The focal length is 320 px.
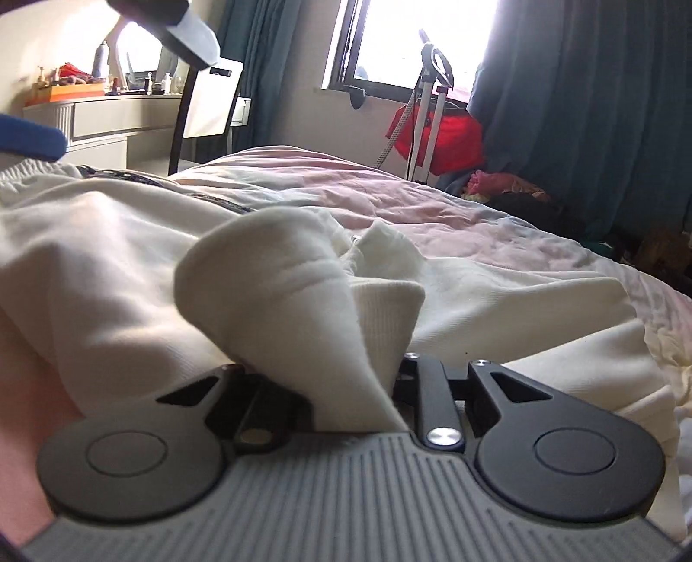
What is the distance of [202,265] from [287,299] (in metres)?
0.02

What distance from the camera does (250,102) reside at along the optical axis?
1.65 metres

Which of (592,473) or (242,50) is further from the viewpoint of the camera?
(242,50)

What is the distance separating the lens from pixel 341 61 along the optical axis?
162.7 centimetres

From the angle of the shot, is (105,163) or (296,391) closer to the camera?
(296,391)

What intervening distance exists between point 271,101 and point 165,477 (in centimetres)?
196.8

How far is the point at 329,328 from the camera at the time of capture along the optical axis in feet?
0.23

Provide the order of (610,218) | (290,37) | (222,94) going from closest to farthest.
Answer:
(222,94) < (610,218) < (290,37)

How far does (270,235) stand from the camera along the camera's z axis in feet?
0.23

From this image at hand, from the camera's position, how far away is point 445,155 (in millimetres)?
1250

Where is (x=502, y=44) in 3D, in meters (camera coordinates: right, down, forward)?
(0.755, -1.133, 1.190)

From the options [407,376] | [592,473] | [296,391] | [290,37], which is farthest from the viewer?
[290,37]

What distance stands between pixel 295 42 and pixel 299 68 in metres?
0.19

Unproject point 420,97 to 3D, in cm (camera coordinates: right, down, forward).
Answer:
(26.9, -68.3, 112.9)

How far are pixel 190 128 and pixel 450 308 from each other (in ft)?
4.21

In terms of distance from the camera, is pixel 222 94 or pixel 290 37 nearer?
pixel 222 94

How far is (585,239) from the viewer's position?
1091mm

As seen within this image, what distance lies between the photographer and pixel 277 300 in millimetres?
69

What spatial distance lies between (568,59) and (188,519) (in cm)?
191.6

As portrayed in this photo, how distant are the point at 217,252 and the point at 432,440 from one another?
62mm

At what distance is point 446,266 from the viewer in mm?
231

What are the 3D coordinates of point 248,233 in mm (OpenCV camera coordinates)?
(-24, -8, 70)

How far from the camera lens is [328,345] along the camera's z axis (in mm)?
68
